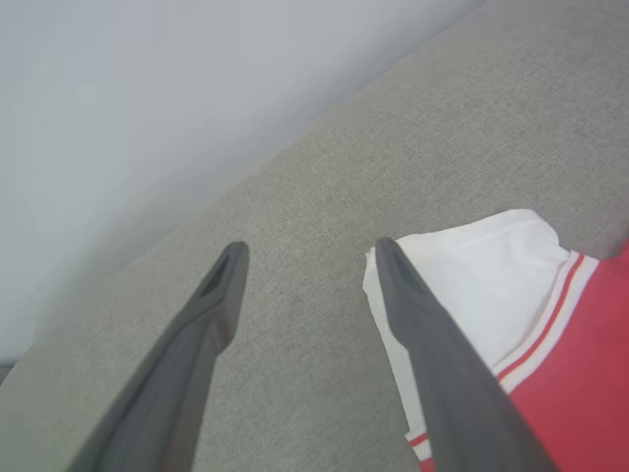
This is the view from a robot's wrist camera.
**The spot at pixel <396, 454> vs the spot at pixel <438, 84>, which is nearer the lens? Reply in plain English.**
The spot at pixel <396, 454>, I think.

**How far into the scene is the spot at pixel <502, 90>, counting from the camera, in mm? Reply in plain English.**
That's 277 millimeters.

**Distance from camera: which is greater, the spot at pixel <610, 360> or the spot at pixel <59, 35>? Reply in plain English.**
That's the spot at pixel <59, 35>.

**Estimate the camera's range to the spot at pixel <135, 439>. [mm] Reply in plain English.**
It's about 56 millimeters away.

**At what distance from the camera does the spot at pixel <510, 101> appear, in mm? Reply in plain English.**
269 millimeters.

**Determine the distance from the spot at pixel <396, 454> to the spot at pixel <510, 101>. [mm] Reply in plain English.**
They're about 296 millimeters apart.

